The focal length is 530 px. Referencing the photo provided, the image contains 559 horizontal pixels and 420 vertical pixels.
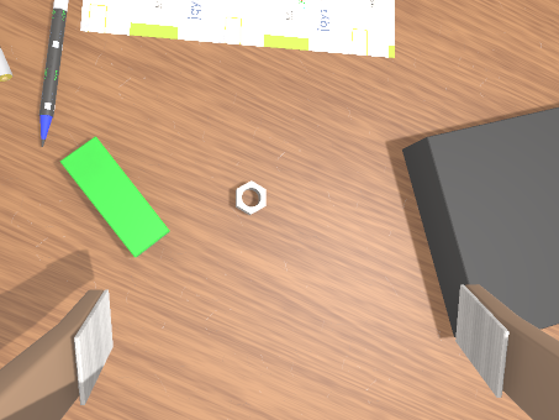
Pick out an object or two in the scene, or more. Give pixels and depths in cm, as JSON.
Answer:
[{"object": "marker", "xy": [53, 63], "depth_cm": 44.2}, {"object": "nut", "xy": [257, 190], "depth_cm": 46.6}, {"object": "block", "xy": [115, 197], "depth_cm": 43.5}]

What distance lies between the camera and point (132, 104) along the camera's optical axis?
18.22 inches

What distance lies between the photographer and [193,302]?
457mm

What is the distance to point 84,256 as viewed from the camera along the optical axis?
0.444 metres

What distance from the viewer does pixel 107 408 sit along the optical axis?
43.7 centimetres

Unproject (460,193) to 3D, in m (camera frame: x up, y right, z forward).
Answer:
(0.015, 0.153, 0.453)

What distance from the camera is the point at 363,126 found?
0.500 m

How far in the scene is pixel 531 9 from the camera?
1.791 ft

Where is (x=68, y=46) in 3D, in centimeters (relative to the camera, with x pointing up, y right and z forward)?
(14.6, -19.0, 45.7)

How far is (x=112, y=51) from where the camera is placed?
0.464 metres

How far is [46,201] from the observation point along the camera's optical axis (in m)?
0.442
